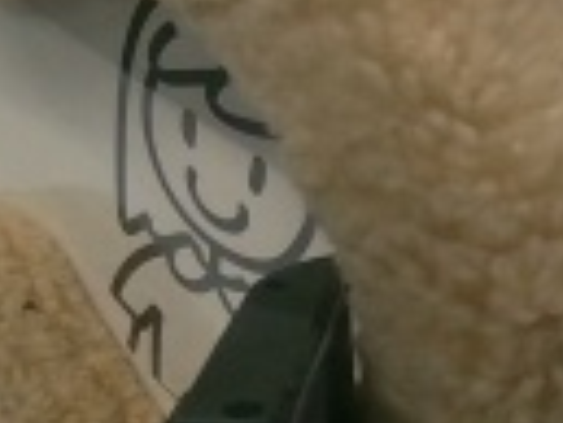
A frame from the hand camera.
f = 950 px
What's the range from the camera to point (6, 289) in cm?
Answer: 15.9 centimetres.
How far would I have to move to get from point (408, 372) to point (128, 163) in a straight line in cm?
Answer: 7.0 centimetres.
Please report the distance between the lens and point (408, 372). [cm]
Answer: 7.6 centimetres.
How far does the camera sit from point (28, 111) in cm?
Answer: 14.6 centimetres.
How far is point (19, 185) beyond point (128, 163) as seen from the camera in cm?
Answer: 2.9 centimetres.
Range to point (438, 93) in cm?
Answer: 8.4 centimetres.
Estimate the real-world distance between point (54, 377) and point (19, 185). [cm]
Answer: 3.2 centimetres.
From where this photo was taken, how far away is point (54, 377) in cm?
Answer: 15.5 centimetres.
